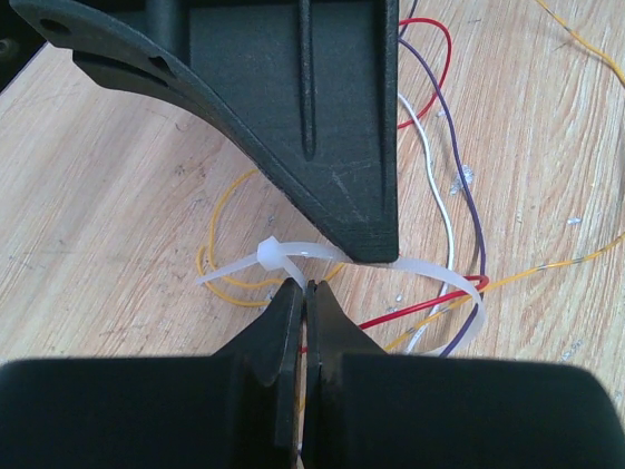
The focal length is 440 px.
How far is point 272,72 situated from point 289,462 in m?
0.099

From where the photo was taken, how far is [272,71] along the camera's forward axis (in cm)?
12.3

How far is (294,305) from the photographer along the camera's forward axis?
0.113m

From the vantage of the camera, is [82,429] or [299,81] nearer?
[82,429]

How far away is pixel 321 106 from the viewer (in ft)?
0.402

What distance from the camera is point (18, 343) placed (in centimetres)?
27.3

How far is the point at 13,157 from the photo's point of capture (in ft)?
1.277

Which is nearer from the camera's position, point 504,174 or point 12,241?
point 504,174

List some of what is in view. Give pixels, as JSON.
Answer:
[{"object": "white plastic zip tie", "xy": [271, 254]}]

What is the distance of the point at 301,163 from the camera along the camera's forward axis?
122 millimetres

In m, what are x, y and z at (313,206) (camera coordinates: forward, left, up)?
(0.121, 0.000, 0.008)

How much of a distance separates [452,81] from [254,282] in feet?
0.523

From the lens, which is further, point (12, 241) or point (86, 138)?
point (86, 138)

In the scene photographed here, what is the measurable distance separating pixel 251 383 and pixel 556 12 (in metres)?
0.290

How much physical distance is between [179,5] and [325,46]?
0.041 m

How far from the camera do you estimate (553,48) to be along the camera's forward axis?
0.238 m

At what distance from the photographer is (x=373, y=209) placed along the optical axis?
12.1 cm

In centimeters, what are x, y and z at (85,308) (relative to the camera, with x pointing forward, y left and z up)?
(26.7, 14.2, -4.6)
